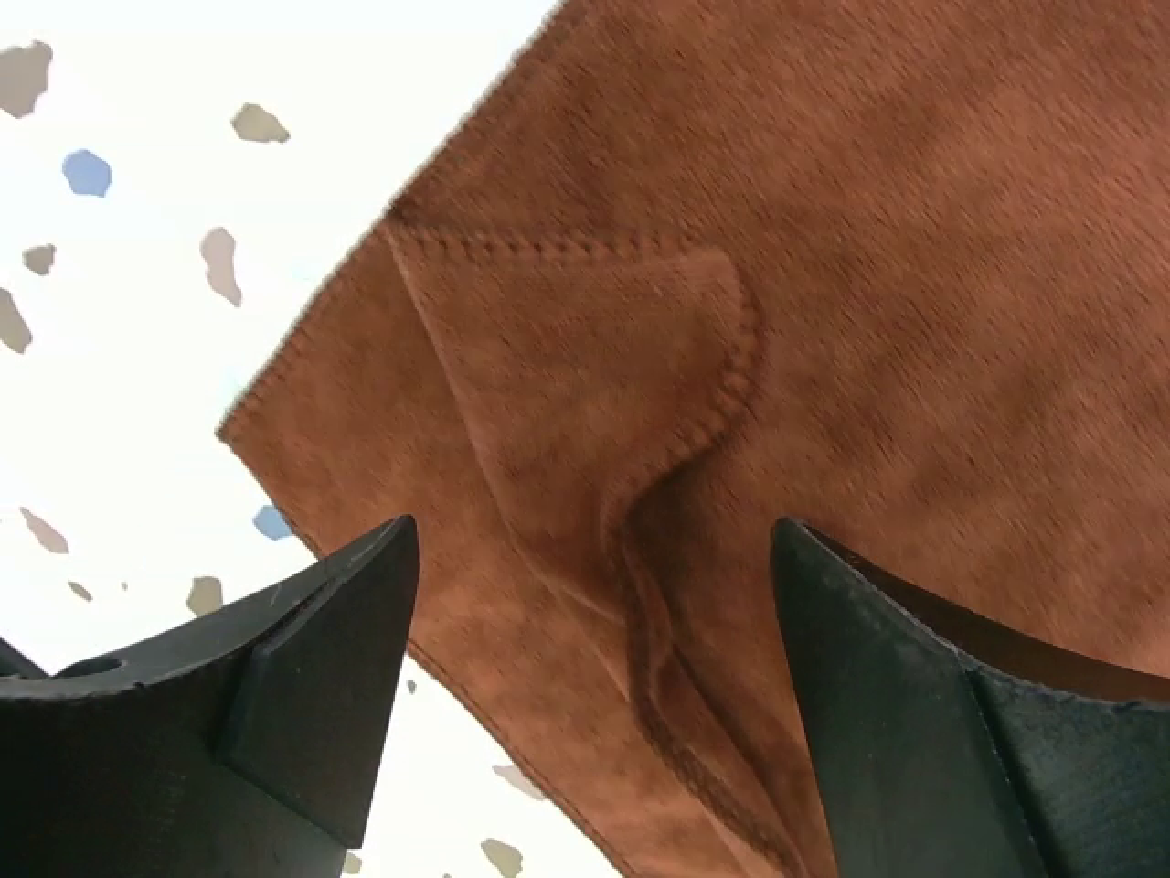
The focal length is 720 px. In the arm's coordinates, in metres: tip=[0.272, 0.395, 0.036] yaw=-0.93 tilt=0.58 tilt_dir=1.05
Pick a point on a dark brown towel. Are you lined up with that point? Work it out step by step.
Dark brown towel: pixel (750, 264)
Spot straight below the gripper: (605, 516)
Gap right in the picture ≈ 0.027 m
Gap up in the picture ≈ 0.053 m
Picture right, in the arm's axes = (cos(yaw), sin(yaw)) = (cos(-0.93), sin(-0.93)) = (0.598, -0.802)
Picture up, in the arm's axes = (-sin(yaw), cos(yaw)) = (0.802, 0.598)
Move = gap right * picture right + gap up * picture up = 0.027 * (0.598, -0.802) + 0.053 * (0.802, 0.598) = (0.059, 0.010) m
Target = tip + move = (0.272, 0.395) + (0.059, 0.010) = (0.331, 0.405) m
Length of the move = sqrt(0.059^2 + 0.010^2) = 0.060 m
Lined up (within 0.02 m)? 0.060 >= 0.02, so no
